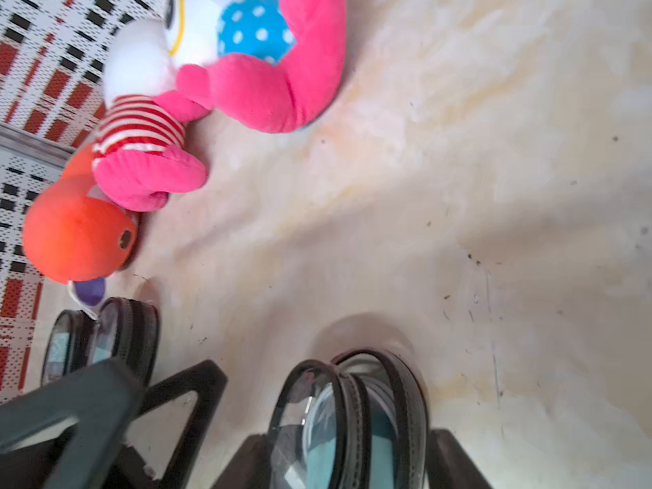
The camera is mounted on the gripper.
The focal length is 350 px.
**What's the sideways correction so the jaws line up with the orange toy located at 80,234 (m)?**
About 0.266 meters to the left, I think.

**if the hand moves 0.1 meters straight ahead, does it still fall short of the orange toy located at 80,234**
Yes.

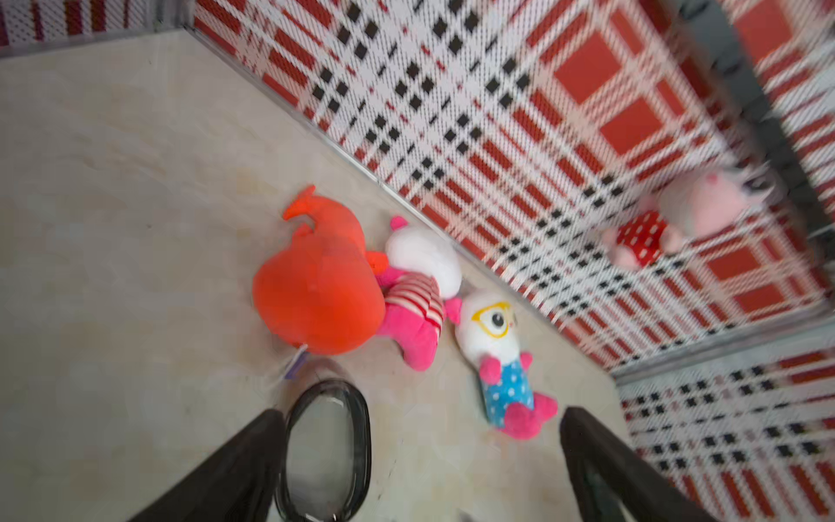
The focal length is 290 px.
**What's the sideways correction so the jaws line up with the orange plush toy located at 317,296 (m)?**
About 0.088 meters to the left, I think.

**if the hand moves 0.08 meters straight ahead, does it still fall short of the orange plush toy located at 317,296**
Yes.

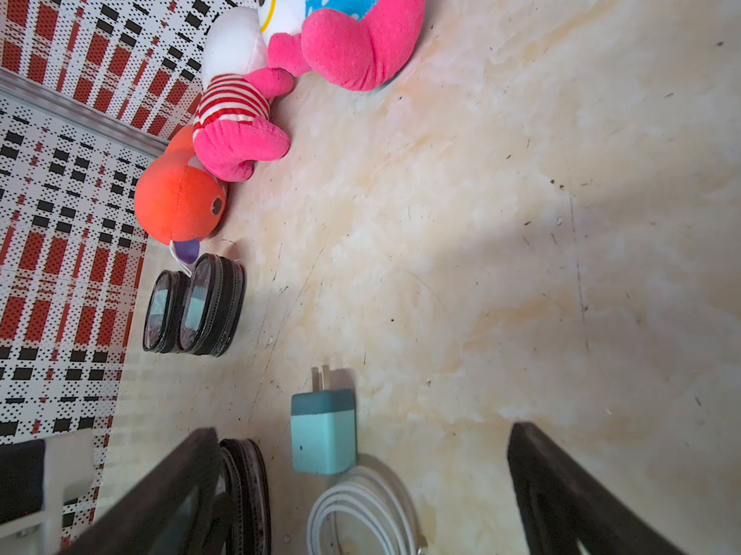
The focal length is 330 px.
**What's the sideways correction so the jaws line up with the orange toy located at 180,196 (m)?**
About 0.208 meters to the left, I think.

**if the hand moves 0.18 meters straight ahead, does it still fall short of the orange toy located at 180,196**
Yes.

